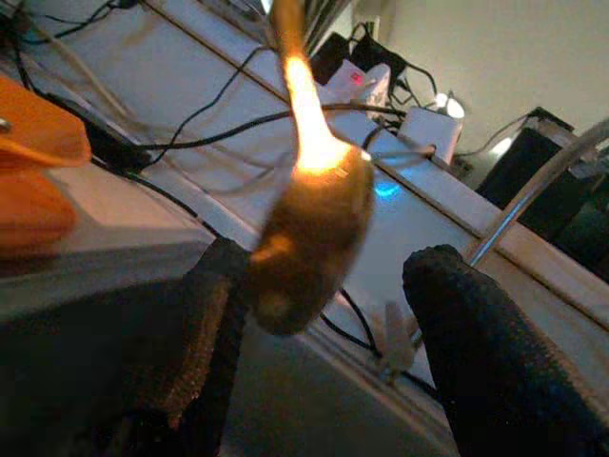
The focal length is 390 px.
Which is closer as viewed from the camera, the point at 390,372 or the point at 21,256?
the point at 21,256

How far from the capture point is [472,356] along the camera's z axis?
6.9cm

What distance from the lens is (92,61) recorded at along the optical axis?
523 millimetres

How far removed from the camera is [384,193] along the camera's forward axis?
0.472m

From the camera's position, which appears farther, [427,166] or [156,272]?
[427,166]

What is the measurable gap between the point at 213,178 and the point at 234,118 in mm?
83

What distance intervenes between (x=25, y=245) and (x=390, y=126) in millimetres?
423

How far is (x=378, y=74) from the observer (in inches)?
18.87

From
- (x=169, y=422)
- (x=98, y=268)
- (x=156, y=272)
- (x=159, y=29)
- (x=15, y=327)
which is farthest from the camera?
(x=159, y=29)

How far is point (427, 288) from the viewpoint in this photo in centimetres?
9.0

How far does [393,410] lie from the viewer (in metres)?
0.388

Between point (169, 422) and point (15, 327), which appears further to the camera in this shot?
point (15, 327)

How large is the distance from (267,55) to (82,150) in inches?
11.42

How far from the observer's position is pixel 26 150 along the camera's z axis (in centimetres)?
16.8

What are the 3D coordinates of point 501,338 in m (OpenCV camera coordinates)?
(0.034, 0.020, 0.066)

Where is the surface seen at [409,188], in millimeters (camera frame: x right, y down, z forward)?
(128, -44, 466)

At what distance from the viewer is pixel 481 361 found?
0.219 ft

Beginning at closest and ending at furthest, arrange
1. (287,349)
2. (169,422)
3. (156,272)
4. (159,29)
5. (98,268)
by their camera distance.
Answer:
(169,422), (98,268), (156,272), (287,349), (159,29)

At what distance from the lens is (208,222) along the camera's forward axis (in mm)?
495

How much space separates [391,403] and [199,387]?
0.386 m

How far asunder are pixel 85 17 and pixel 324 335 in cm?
53.5

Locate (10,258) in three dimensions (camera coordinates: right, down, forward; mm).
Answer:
(-160, 19, 205)

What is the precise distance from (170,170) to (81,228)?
0.235 m
